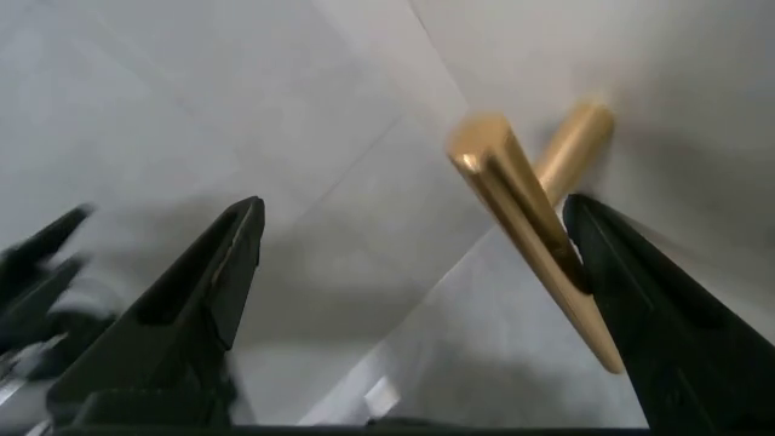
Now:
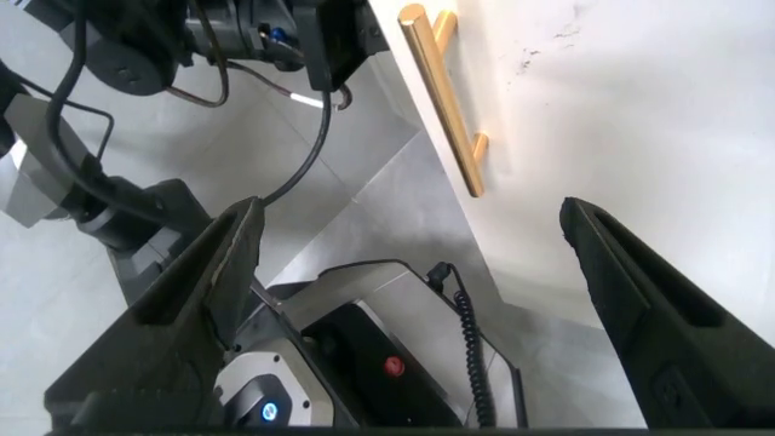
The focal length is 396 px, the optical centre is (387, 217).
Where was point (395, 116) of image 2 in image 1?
[471, 211]
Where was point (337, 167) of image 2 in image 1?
[403, 270]
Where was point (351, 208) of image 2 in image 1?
[421, 311]
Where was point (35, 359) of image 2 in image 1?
out of view
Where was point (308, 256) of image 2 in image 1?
[373, 360]
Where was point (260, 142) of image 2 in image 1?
[313, 254]
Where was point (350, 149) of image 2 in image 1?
[418, 251]
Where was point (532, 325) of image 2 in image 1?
out of view
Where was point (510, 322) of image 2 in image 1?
out of view
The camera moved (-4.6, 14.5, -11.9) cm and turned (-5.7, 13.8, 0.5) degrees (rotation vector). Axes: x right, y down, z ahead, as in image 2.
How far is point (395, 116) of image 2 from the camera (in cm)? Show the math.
Match in image 1: (471, 211)
Lens distortion: small
With the camera's turn undone = (471, 211) rotated by (5.7, -13.8, -0.5) degrees = (374, 171)
Disparity in y = 171 - 116 = 55 px
Pixels from centre = 171 - 217 = -46 px
Depth = (focal length * move down - pixels from centre * move ahead) / disparity = (396 * 14.5 - (-46) * (-11.9)) / 55 = (5742 - 547.4) / 55 = 5194.6 / 55 = 94.4 cm
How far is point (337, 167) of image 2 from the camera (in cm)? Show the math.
Match in image 1: (403, 270)
Lens distortion: small
With the camera's turn undone = (403, 270) rotated by (5.7, -13.8, -0.5) degrees = (307, 231)
Disparity in y = 231 - 167 = 64 px
Pixels from centre = 231 - 217 = 14 px
Depth = (focal length * move down - pixels from centre * move ahead) / disparity = (396 * 14.5 - 14 * (-11.9)) / 64 = (5742 - (-166.6)) / 64 = 5908.6 / 64 = 92.3 cm
